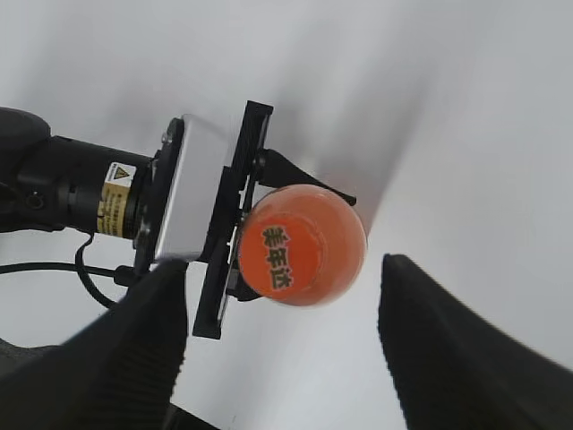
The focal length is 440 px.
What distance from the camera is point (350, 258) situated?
184 mm

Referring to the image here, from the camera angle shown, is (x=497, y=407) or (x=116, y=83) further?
(x=116, y=83)

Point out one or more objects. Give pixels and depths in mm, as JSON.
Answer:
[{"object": "cap", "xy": [279, 252], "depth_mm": 151}]

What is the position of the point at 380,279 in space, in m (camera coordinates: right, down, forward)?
(0.079, 0.069, 0.377)

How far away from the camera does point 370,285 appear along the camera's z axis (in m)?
0.378

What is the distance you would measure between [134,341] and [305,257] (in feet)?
0.250

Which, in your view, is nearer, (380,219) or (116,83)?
(380,219)

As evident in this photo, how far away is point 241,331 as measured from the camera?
39.8cm

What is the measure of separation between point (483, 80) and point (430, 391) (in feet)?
1.112

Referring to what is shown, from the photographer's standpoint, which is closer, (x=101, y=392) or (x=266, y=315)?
(x=101, y=392)

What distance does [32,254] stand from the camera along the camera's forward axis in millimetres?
439

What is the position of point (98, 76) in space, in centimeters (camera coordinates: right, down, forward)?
(-18.6, -12.0, 43.5)

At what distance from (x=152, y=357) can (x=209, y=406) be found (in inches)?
13.72

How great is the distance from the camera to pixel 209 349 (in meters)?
0.403

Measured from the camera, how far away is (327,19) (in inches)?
15.54

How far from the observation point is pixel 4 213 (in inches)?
10.18

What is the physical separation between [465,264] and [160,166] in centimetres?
26.5

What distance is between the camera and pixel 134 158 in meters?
0.280
